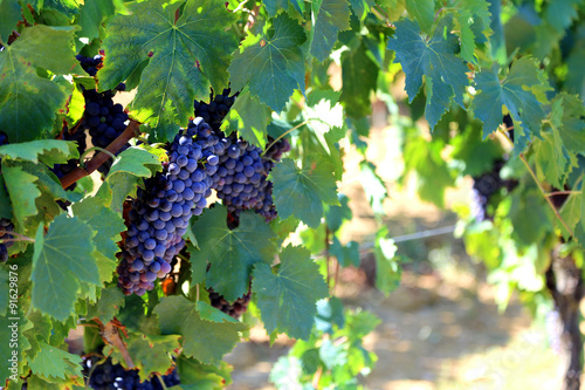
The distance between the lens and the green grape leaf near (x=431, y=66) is 39.2 inches.
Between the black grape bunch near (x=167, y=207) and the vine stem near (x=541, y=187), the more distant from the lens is the vine stem.
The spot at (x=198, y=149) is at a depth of 37.4 inches.
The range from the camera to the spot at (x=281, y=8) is 37.3 inches.
